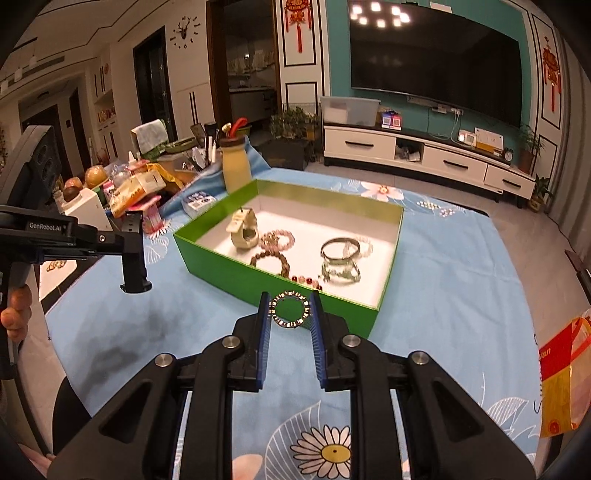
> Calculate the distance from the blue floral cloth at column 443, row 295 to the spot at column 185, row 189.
54.9 centimeters
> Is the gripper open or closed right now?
The gripper is partly open, with a gap between its two fingertips.
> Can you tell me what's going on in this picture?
A black two-fingered gripper reaches toward a green-and-white box of bracelets and a watch on a cloth-covered table, in a living room with a large TV on the far wall.
